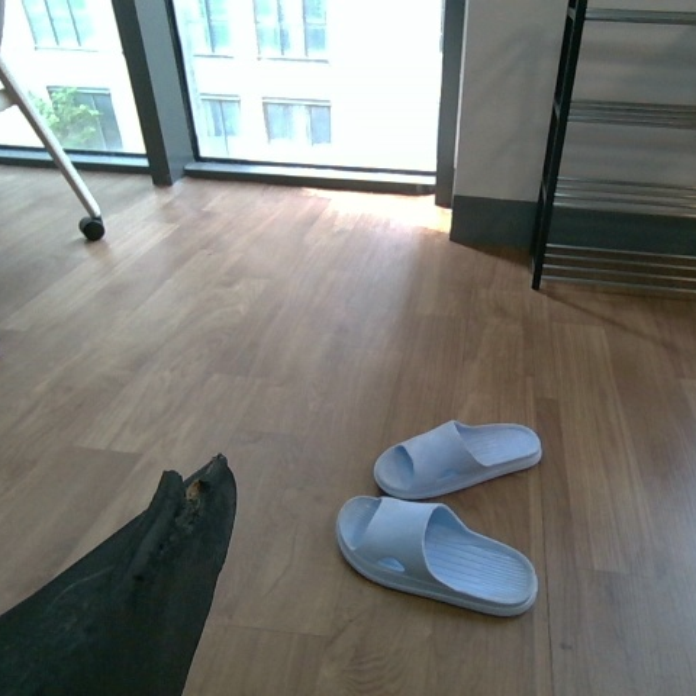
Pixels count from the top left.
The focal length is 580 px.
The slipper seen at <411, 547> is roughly 4.0 inches across.
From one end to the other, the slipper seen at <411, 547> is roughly 9.4 inches.
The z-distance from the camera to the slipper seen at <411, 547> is 25.1 inches.
